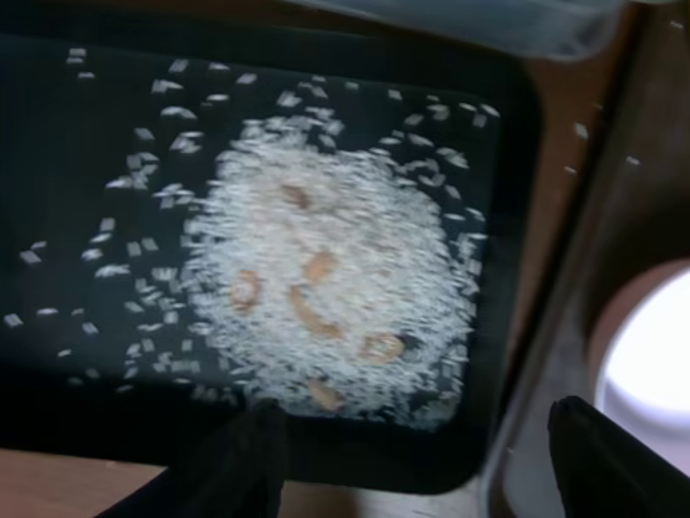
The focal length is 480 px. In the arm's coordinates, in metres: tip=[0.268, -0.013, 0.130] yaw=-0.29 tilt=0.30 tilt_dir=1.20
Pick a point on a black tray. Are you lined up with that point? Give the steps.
Black tray: at (8, 406)
Where the gripper would land: (406, 281)
Offset right in the image ≈ -0.203 m
Offset up in the image ≈ -0.068 m
Image right, in the arm's axes = (cos(yaw), sin(yaw)) = (cos(-0.29), sin(-0.29)) = (0.958, -0.286)
Image up, in the arm's axes = (-sin(yaw), cos(yaw)) = (0.286, 0.958)
Move = offset right * image right + offset up * image up = -0.203 * (0.958, -0.286) + (-0.068) * (0.286, 0.958) = (-0.214, -0.007) m
Goal = tip + move = (0.268, -0.013) + (-0.214, -0.007) = (0.054, -0.020) m
Length of the move = sqrt((-0.214)^2 + (-0.007)^2) = 0.214 m
Lined up (within 0.02 m)? 0.214 >= 0.02, so no
